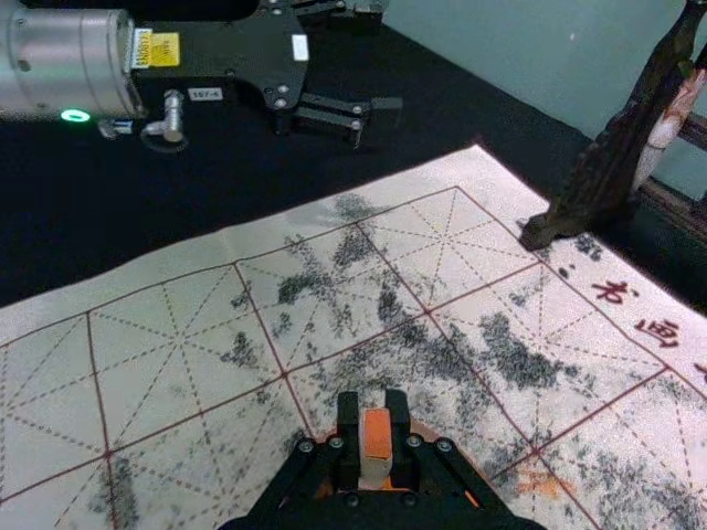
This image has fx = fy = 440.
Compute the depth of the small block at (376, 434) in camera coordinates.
13.9 cm

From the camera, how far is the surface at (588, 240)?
32.1 cm

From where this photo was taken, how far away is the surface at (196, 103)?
24.4 cm

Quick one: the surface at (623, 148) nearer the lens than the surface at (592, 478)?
nope

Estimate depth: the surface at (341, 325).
27.6 cm

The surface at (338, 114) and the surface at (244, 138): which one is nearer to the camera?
the surface at (338, 114)

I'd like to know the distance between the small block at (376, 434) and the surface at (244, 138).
35.3 cm

